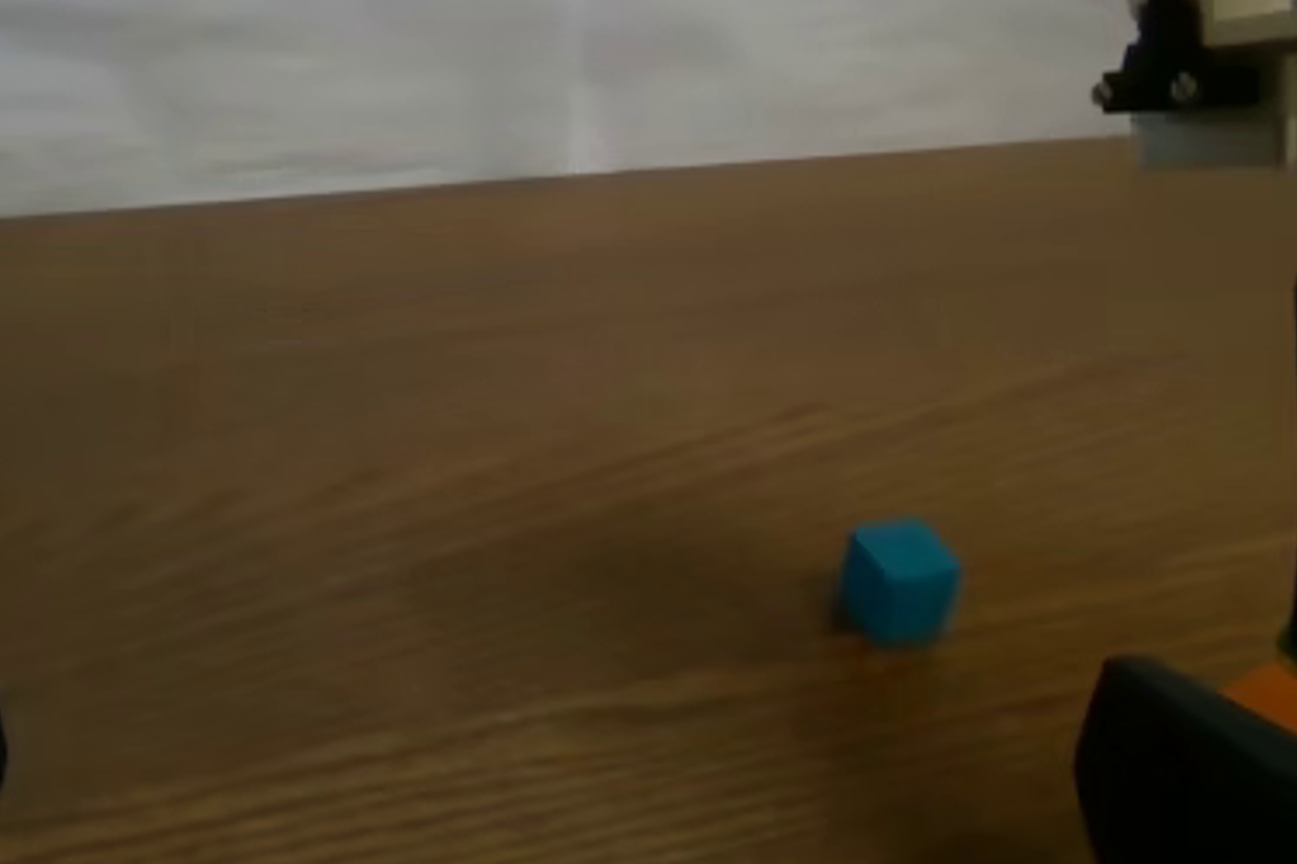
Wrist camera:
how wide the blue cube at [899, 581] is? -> 3.5 centimetres
